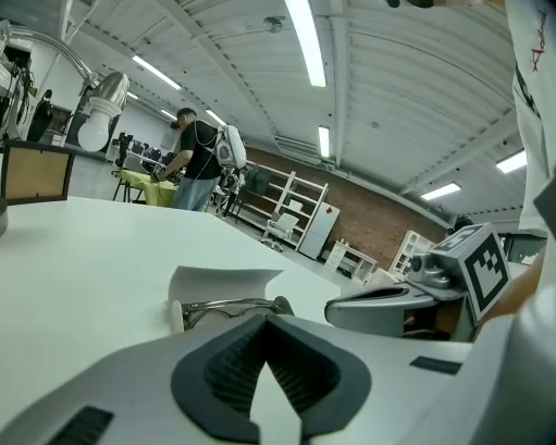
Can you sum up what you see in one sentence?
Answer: A gripper is over a white table with a pair of glasses on it, in a large workshop-like room where a person wearing a backpack stands at another work area.
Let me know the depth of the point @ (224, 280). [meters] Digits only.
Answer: 0.20
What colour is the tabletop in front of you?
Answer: The tabletop is white.
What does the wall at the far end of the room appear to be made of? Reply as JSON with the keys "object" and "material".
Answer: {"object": "far wall", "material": "brick"}
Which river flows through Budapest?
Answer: The Danube
